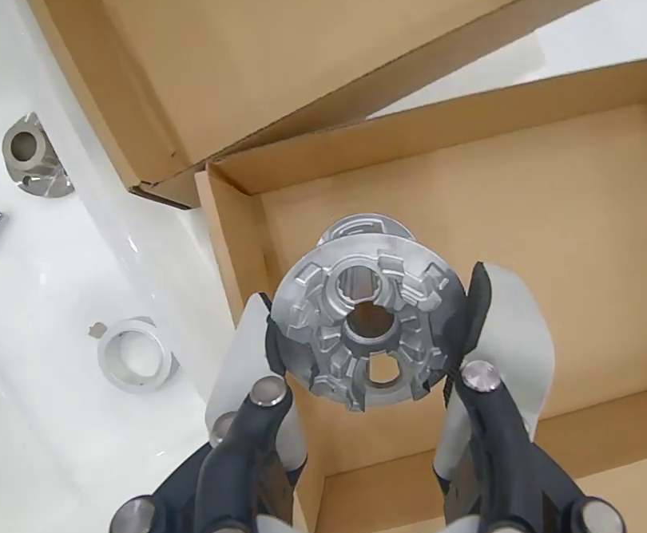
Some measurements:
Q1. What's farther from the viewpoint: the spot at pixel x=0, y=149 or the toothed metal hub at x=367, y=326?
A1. Looks like the spot at pixel x=0, y=149.

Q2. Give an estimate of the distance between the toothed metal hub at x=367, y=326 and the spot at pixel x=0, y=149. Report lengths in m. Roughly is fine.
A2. Straight line: 0.31 meters.

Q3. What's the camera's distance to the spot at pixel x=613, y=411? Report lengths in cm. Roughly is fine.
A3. 22 centimeters.

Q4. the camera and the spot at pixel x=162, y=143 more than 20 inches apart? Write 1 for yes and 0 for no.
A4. 0

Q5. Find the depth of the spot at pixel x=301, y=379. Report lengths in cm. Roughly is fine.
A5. I'd estimate 11 centimeters.

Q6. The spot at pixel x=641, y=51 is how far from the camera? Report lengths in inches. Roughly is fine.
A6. It's about 9 inches away.

